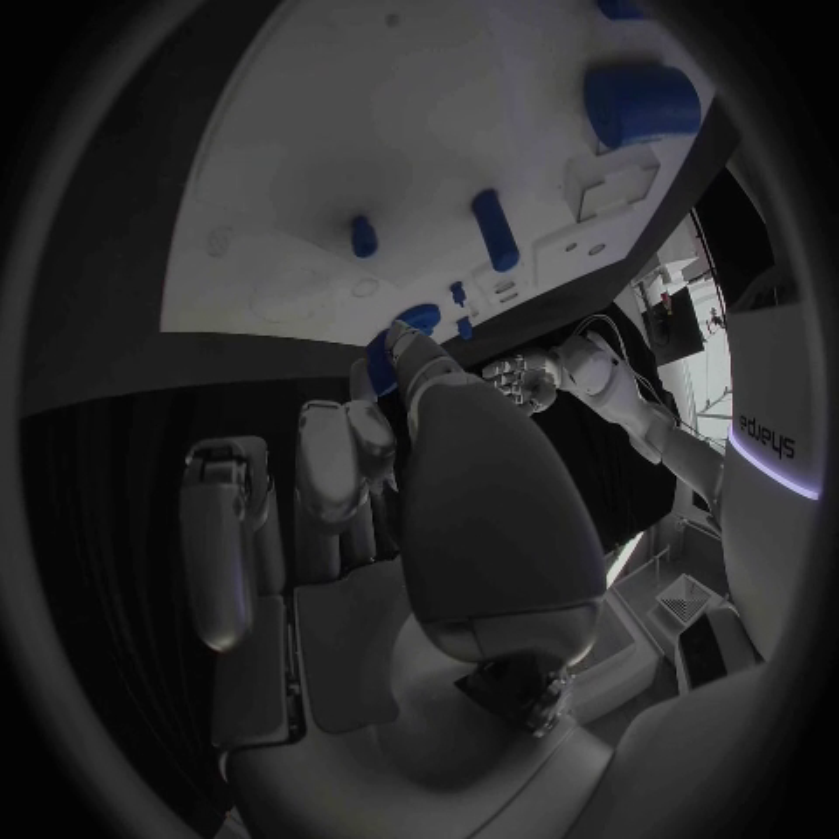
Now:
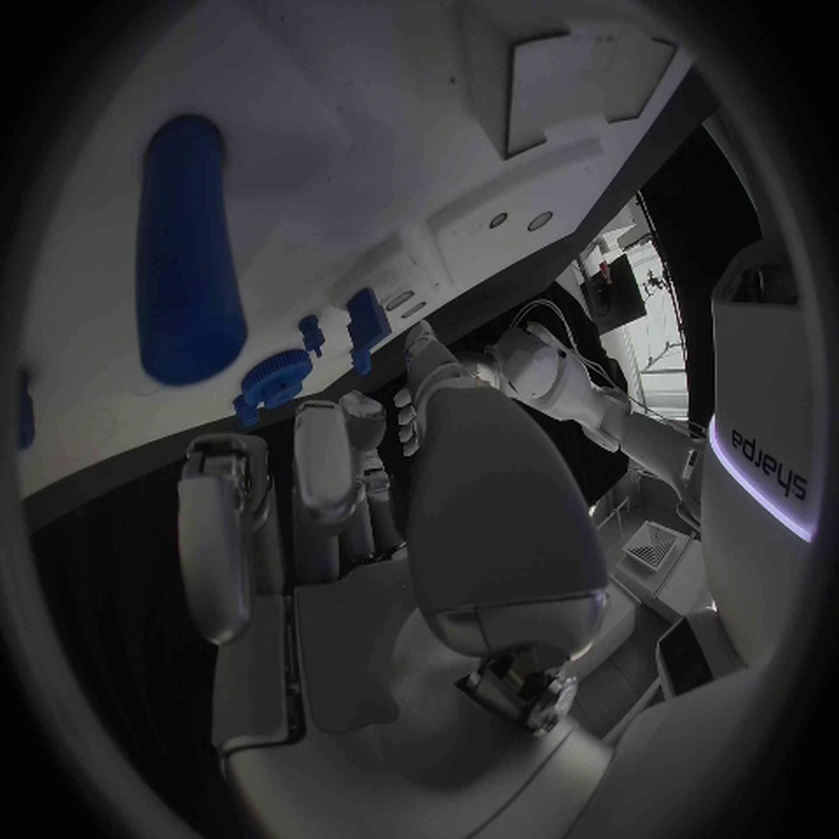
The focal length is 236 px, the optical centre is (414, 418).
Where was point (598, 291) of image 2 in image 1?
[659, 321]
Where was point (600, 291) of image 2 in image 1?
[661, 321]
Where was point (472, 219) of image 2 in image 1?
[556, 245]
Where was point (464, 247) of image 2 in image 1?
[549, 260]
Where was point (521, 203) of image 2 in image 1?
[584, 238]
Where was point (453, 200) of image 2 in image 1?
[548, 233]
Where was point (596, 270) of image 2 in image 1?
[658, 299]
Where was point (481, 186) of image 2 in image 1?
[563, 228]
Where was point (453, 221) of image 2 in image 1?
[546, 245]
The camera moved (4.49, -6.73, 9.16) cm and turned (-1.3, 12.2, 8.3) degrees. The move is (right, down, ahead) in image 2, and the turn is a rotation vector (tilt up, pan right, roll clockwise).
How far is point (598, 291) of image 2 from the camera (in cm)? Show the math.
In image 1: (659, 321)
Lens distortion: too large to triangulate
Depth ≈ 120.1 cm
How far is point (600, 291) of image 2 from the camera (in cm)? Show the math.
In image 1: (661, 321)
Lens distortion: too large to triangulate
Depth ≈ 118.9 cm
